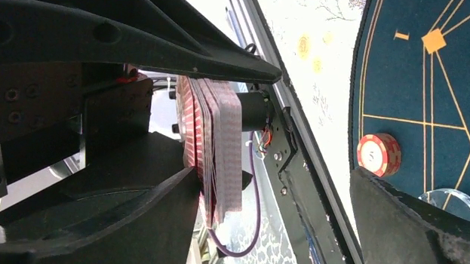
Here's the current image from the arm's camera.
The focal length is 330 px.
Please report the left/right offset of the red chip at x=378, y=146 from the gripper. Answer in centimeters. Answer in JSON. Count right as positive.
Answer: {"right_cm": 9.1}
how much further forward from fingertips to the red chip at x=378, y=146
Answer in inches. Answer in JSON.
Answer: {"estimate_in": 3.6}
